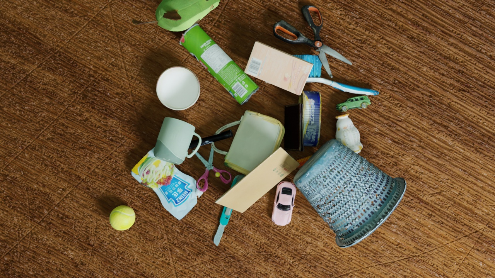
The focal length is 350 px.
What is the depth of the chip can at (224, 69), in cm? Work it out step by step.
Edges: (185, 30), (251, 96)
True size parallel to the image plane ≈ 24.4 cm
Apparent size = √((251 − 185)² + (96 − 30)²) = 93 px
Depth = focal length × true size / apparent size = 350 × 24.4 / 93 = 91.8 cm
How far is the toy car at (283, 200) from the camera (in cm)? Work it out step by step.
Edges: (287, 181), (280, 225)
True size parallel to the image plane ≈ 12.1 cm
Apparent size = √((287 − 280)² + (225 − 181)²) = 45 px
Depth = focal length × true size / apparent size = 350 × 12.1 / 45 = 94.1 cm
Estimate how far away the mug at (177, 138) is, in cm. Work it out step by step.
Edges: (184, 121), (171, 163)
True size parallel to the image plane ≈ 11.4 cm
Apparent size = √((184 − 171)² + (163 − 121)²) = 44 px
Depth = focal length × true size / apparent size = 350 × 11.4 / 44 = 90.7 cm
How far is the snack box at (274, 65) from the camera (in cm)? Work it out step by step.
Edges: (249, 56), (306, 80)
True size parallel to the image plane ≈ 15.7 cm
Apparent size = √((306 − 249)² + (80 − 56)²) = 62 px
Depth = focal length × true size / apparent size = 350 × 15.7 / 62 = 88.6 cm
